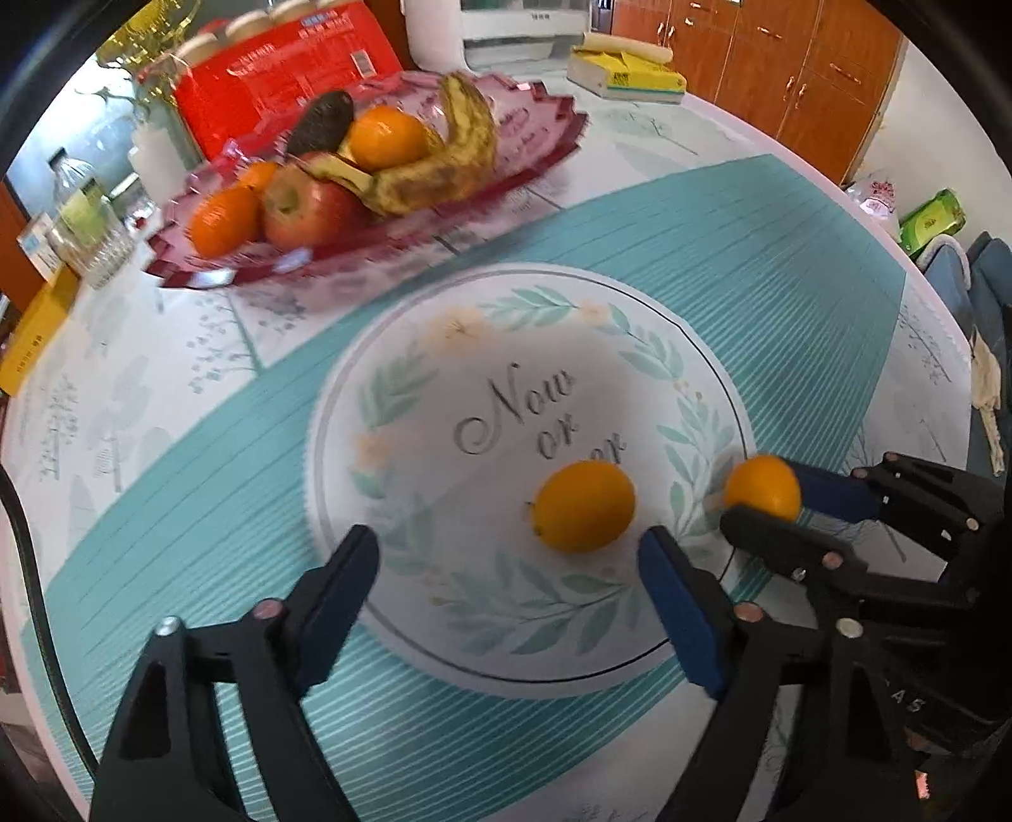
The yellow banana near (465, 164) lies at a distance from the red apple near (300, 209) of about 0.091 metres.
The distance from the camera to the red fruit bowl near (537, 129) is 0.189 metres.
